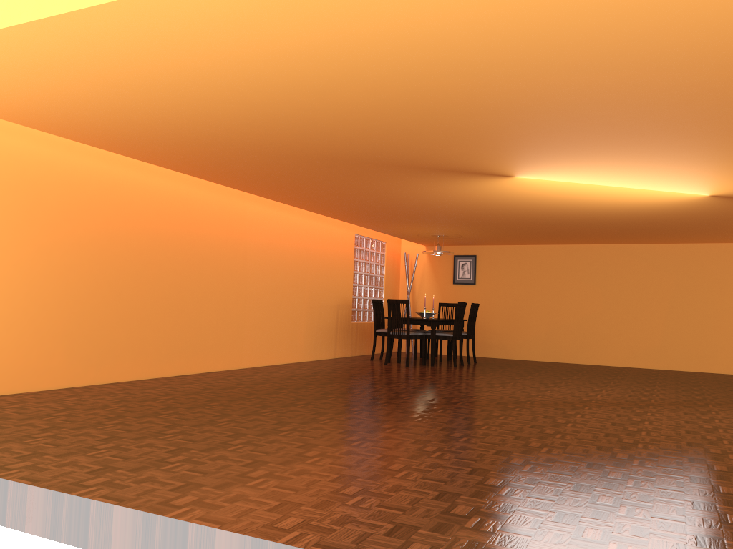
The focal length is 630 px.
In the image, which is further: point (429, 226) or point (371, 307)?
point (371, 307)

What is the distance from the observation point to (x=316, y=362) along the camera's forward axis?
304 inches

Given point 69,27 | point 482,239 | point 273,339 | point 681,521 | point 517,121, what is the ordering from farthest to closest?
1. point 482,239
2. point 273,339
3. point 517,121
4. point 69,27
5. point 681,521

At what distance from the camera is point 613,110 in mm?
3192

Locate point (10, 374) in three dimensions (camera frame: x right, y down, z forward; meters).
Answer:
(-2.41, 0.68, 4.29)

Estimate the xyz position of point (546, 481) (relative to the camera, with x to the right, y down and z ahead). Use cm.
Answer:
(73, 84, 257)

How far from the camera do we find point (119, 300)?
16.8 feet

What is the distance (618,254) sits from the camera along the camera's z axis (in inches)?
351

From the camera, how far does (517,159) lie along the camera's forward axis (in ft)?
14.1

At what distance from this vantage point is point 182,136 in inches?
158

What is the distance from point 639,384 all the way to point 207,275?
14.7ft

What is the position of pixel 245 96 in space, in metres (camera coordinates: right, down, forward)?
(-0.61, -0.90, 3.20)

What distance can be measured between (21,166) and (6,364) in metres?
1.35

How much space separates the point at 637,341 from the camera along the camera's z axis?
28.7 ft

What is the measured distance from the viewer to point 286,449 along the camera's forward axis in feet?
9.73

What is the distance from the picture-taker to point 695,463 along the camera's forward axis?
299cm

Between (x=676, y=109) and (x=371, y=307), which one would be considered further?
(x=371, y=307)

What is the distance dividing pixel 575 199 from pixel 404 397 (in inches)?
93.6

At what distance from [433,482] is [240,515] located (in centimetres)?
81

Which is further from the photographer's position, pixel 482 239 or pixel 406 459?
pixel 482 239

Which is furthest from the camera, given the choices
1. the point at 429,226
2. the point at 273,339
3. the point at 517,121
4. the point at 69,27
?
the point at 429,226

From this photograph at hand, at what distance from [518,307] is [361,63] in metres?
7.28

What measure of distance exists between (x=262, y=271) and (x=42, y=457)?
4331 mm
